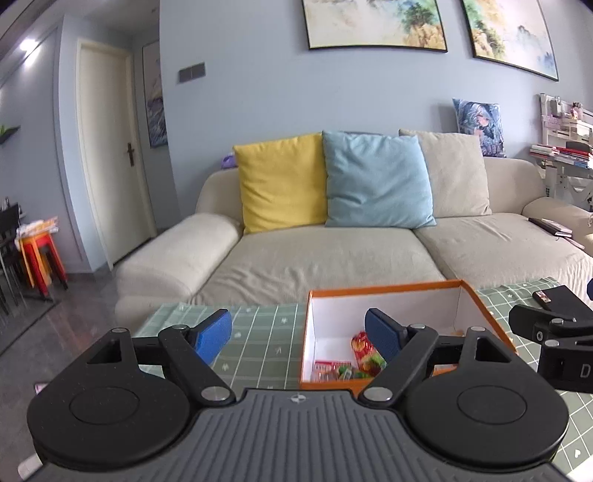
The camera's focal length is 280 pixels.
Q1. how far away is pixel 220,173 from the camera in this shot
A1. 135.3 cm

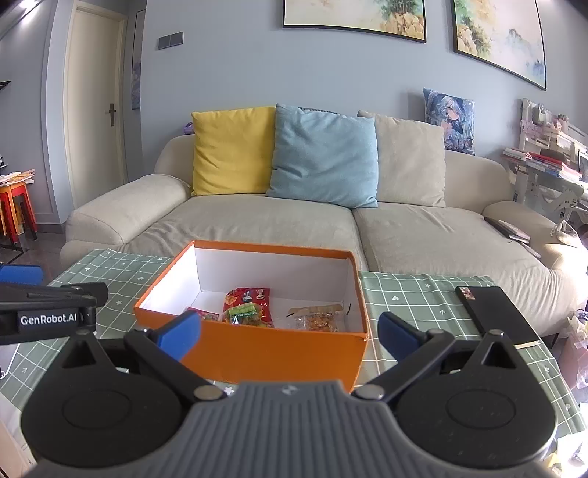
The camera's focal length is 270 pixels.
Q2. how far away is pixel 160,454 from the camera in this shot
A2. 3.4 cm

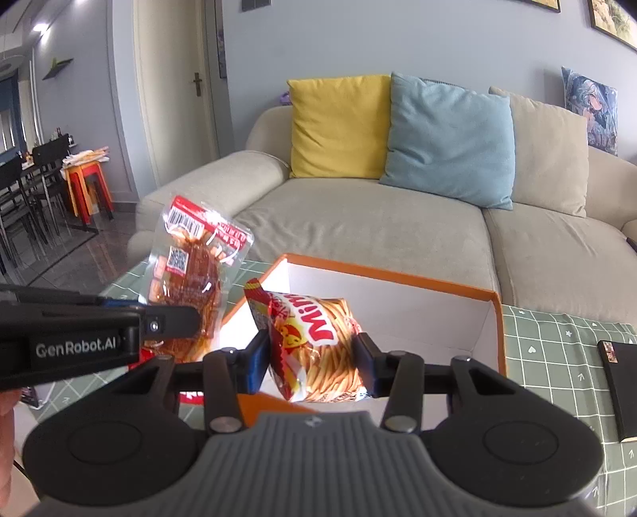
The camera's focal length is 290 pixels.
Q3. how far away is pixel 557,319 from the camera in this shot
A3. 41.2 cm

